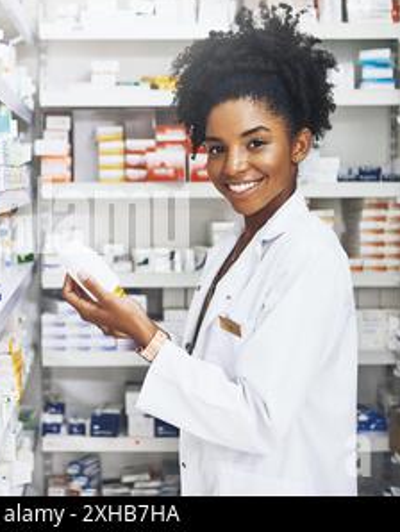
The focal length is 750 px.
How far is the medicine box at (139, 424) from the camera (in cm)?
355.9
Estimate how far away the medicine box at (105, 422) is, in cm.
359.2
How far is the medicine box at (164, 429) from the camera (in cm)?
355.1
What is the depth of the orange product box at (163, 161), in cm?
333.8
